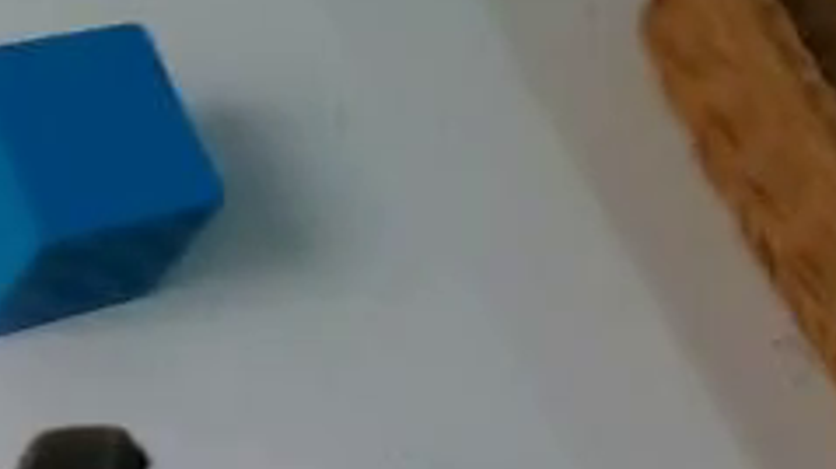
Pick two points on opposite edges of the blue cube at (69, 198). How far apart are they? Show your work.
Physical size ≈ 6.7 cm
Edge pixels: (10, 44), (109, 302)
Size in the image = √((109 − 10)² + (302 − 44)²) = 276 px
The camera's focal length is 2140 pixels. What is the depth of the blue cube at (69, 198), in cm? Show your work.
Distance from the camera = focal length × physical size ÷ size in the image = 2140 × 6.7 ÷ 276 = 51.9 cm
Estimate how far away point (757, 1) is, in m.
0.58
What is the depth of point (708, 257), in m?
0.61
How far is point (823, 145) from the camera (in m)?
0.56
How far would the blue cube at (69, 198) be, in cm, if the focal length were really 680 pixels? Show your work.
Distance from the camera = focal length × physical size ÷ size in the image = 680 × 6.7 ÷ 276 = 16.5 cm
